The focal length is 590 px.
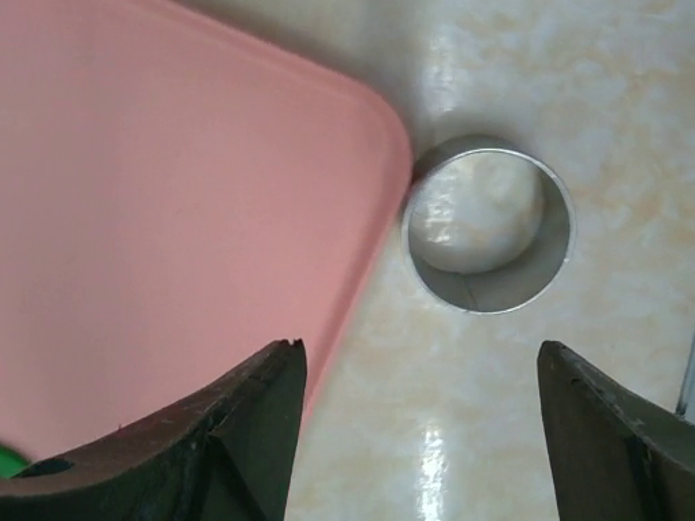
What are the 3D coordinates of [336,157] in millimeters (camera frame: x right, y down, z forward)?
(-4, -43, 248)

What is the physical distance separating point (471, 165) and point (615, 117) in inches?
2.60

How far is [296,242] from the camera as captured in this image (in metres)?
0.263

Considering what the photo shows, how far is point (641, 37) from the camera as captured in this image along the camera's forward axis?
0.230m

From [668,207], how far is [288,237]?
0.176 m

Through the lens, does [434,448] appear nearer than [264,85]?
No

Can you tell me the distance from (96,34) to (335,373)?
175 mm

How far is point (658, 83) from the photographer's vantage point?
237mm

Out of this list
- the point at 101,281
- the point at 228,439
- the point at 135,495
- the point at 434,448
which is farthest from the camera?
the point at 434,448

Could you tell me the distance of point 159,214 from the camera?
0.850 feet

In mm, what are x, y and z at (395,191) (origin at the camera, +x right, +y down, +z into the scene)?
(21, -29, 253)

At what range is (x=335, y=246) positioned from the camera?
264 mm

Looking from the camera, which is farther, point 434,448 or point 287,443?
point 434,448

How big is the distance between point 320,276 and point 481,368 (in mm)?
96

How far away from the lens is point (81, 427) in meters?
0.302

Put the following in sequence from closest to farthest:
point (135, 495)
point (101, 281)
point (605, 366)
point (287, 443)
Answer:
point (135, 495) → point (287, 443) → point (101, 281) → point (605, 366)

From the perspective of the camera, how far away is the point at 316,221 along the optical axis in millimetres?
260

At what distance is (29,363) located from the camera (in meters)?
0.288

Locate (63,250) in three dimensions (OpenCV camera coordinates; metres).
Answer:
(-0.118, -0.004, 0.266)

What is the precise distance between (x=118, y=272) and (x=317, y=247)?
86 millimetres

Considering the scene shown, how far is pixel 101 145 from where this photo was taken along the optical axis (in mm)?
248

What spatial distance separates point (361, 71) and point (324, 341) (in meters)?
0.123
